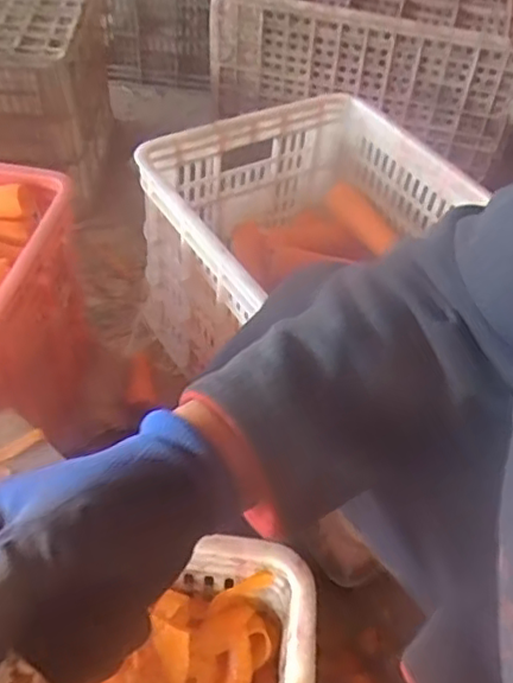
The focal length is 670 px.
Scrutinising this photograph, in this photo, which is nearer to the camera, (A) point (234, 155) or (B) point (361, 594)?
(B) point (361, 594)

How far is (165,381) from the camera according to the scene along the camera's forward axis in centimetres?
93.3

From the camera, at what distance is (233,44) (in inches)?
42.76

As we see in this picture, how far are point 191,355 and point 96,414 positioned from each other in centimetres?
15.4

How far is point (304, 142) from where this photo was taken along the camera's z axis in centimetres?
93.5

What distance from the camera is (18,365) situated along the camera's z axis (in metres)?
0.706

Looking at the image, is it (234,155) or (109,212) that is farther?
(109,212)

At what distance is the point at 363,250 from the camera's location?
1.054 meters

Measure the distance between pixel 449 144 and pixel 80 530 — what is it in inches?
39.21

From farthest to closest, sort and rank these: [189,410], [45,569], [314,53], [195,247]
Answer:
[314,53]
[195,247]
[189,410]
[45,569]

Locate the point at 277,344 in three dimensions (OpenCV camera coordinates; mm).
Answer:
(11, 1, 340)

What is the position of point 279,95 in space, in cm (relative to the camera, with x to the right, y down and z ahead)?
(4.0, -42.2, 113.2)

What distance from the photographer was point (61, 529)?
249 millimetres

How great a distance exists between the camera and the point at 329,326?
13.68 inches

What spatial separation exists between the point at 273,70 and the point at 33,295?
0.608 metres

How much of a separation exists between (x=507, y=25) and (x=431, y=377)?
2.804 ft

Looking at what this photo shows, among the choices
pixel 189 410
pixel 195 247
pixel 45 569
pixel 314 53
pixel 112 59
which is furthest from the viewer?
pixel 112 59

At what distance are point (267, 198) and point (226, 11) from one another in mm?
326

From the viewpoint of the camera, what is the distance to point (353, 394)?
332 millimetres

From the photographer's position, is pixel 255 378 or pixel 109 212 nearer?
pixel 255 378

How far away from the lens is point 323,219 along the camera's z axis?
1.021 m

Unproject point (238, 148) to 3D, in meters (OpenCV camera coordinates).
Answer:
(-0.024, -0.256, 0.879)

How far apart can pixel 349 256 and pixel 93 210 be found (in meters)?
0.432
